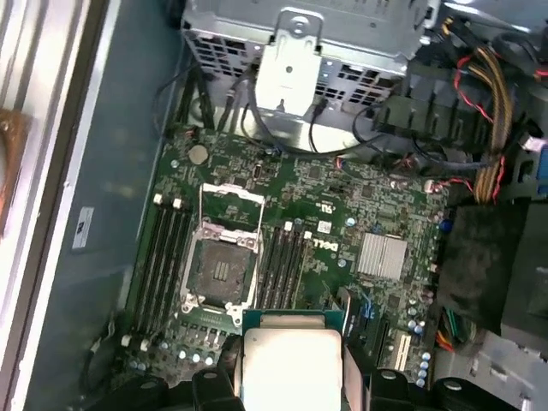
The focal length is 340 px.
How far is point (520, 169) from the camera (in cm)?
29.0
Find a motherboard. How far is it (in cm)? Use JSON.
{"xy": [255, 227], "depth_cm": 35.9}
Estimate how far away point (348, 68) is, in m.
0.292
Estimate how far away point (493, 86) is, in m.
0.262
